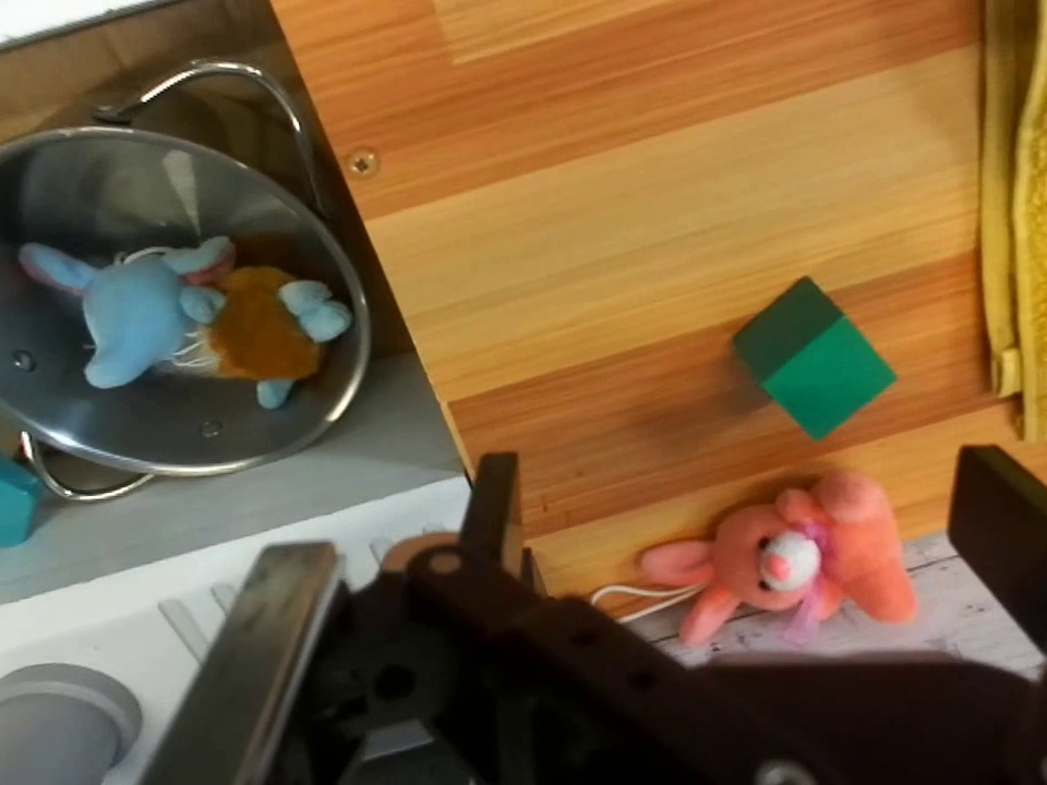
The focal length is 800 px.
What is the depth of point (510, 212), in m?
0.216
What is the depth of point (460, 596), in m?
0.105
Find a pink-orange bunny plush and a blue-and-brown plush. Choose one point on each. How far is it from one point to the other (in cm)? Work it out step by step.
Pink-orange bunny plush: pixel (870, 556), depth ~ 26.5 cm
Blue-and-brown plush: pixel (134, 310), depth ~ 28.1 cm
Difference across the image ~ 26.6 cm
Depth difference = 28.1 - 26.5 = 1.6 cm
Distance = sqrt(difference across the image**2 + depth difference**2) = sqrt(26.6**2 + 1.6**2) = 26.6 cm
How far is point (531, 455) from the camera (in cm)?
25.5
